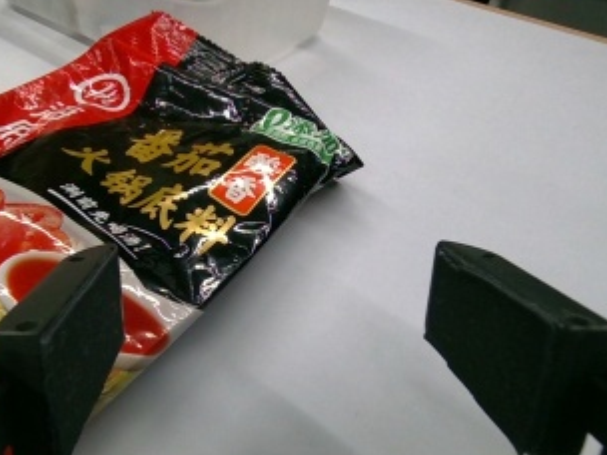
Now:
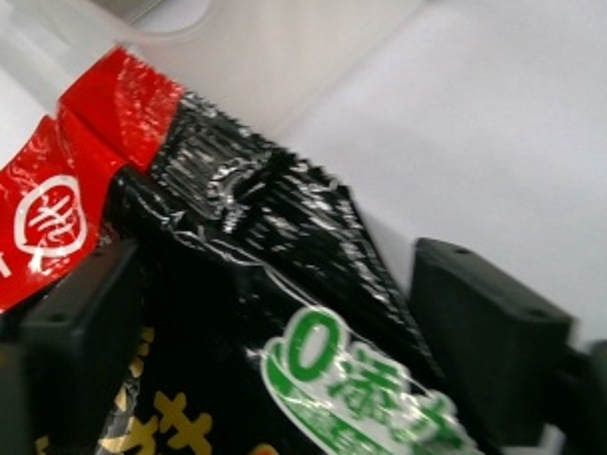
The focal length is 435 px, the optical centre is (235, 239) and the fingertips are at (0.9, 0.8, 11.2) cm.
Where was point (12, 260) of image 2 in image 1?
[76, 110]
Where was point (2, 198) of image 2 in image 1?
[68, 80]
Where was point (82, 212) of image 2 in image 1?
[127, 91]
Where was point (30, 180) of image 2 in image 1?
[82, 76]
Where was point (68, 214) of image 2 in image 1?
[113, 94]
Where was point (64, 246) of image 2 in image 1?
[111, 107]
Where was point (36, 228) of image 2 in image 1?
[91, 98]
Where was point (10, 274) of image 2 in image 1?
[76, 115]
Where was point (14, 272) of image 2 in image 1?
[79, 114]
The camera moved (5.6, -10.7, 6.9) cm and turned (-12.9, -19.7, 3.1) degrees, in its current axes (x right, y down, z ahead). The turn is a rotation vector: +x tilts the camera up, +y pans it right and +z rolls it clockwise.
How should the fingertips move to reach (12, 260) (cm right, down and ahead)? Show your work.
Match in image 1: (76, 110)
Lens distortion: small
With the camera's turn undone = (76, 110) rotated by (12.9, 19.7, -3.1) degrees = (216, 12)
Disparity in y = 12 - 260 = -248 px
Pixels from centre = 12 - 239 = -227 px
Depth = (focal length * move down - pixels from centre * move ahead) / disparity = (435 * (-10.7) - (-227) * 6.9) / (-248) = (-4654.5 - (-1566.3)) / (-248) = -3088.2 / (-248) = 12.5 cm
Right of the camera = (x - centre x) * depth / focal length = (12 - 235) * 12.5 / 435 = -6.4 cm
Down from the camera = (y - centre y) * depth / focal length = (260 - 239) * 12.5 / 435 = 0.6 cm
Offset = (right, down, depth) - fingertips = (-6.4, 0.6, 12.5) - (0.9, 0.8, 11.2) = (-7.3, -0.2, 1.3) cm
Between the fingers? no
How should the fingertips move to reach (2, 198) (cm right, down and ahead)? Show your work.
Match in image 1: (68, 80)
Lens distortion: small
With the camera's turn undone = (68, 80) rotated by (12.9, 19.7, -3.1) degrees = (205, -20)
Disparity in y = -20 - 198 = -218 px
Pixels from centre = -20 - 239 = -259 px
Depth = (focal length * move down - pixels from centre * move ahead) / disparity = (435 * (-10.7) - (-259) * 6.9) / (-218) = (-4654.5 - (-1787.1)) / (-218) = -2867.4 / (-218) = 13.2 cm
Right of the camera = (x - centre x) * depth / focal length = (2 - 235) * 13.2 / 435 = -7.1 cm
Down from the camera = (y - centre y) * depth / focal length = (198 - 239) * 13.2 / 435 = -1.2 cm
Offset = (right, down, depth) - fingertips = (-7.1, -1.2, 13.2) - (0.9, 0.8, 11.2) = (-8.0, -2.0, 2.0) cm
Between the fingers? no
